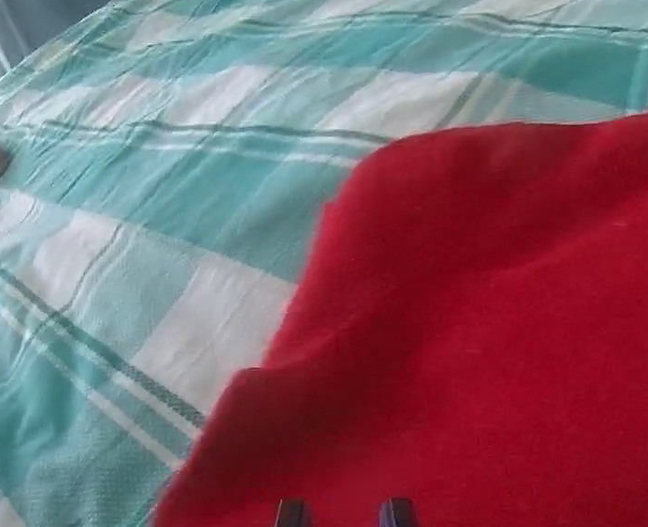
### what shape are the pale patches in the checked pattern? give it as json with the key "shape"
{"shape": "rectangular"}

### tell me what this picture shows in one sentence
a piece of plain red fabric lies on a wrinkled teal and white checked cloth, with two gripper tips just visible at the bottom edge.

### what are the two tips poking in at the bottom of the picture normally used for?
they're normally used for gripping and picking things up.

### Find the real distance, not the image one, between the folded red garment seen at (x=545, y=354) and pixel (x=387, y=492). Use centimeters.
Roughly 6.2 cm

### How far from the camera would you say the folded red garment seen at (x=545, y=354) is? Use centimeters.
Roughly 15.7 cm

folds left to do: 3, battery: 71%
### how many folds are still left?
3 folds left

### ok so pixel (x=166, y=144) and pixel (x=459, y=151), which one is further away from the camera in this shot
Pixel (x=166, y=144)

